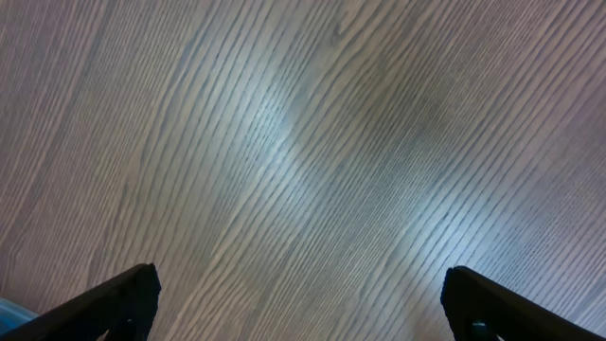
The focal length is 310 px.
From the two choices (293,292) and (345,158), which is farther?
(293,292)

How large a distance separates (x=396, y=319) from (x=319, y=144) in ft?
0.724

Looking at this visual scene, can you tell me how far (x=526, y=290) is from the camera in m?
0.332

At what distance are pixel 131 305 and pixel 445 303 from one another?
0.090 m

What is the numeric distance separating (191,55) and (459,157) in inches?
11.30

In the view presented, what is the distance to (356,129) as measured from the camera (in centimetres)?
30.9

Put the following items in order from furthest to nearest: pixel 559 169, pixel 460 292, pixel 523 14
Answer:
pixel 559 169 > pixel 523 14 > pixel 460 292

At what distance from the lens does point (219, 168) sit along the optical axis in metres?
0.326

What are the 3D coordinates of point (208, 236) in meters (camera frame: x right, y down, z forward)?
(-0.103, 0.075, 0.344)

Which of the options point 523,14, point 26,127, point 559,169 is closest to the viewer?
point 523,14

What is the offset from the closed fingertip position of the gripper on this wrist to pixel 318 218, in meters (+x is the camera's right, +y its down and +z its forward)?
(0.020, 0.018, 0.236)

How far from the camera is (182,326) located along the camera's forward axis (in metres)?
0.372

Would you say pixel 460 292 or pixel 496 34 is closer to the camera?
pixel 460 292

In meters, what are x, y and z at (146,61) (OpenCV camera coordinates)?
(-0.155, -0.109, 0.308)

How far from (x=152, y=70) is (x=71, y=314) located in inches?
11.74

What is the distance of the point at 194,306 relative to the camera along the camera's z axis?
14.35 inches

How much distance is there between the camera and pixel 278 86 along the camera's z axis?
0.305 meters

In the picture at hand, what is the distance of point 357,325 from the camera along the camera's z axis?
0.355 m

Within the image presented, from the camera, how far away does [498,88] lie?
29.2cm

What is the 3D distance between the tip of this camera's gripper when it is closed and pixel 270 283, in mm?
276

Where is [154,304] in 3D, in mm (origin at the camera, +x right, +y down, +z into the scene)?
(-45, 42, 94)

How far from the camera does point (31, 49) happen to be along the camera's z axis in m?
0.313

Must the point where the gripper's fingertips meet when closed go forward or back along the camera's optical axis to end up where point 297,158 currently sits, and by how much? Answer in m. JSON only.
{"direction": "forward", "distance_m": 0.224}

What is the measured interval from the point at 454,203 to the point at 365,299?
0.145 metres

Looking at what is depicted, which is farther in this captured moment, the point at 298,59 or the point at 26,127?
the point at 26,127

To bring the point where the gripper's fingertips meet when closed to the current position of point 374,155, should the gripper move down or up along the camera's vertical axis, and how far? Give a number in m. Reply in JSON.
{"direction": "up", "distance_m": 0.049}

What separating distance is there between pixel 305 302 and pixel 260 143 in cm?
19.0
